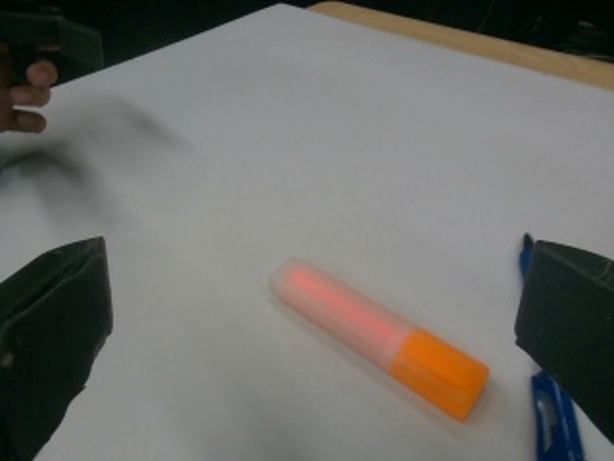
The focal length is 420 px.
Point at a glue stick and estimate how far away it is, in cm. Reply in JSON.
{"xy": [425, 362], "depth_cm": 18.5}
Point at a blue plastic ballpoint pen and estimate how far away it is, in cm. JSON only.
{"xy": [557, 436], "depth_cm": 17.0}
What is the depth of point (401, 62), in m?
0.440
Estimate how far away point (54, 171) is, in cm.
36.8
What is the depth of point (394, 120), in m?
0.360
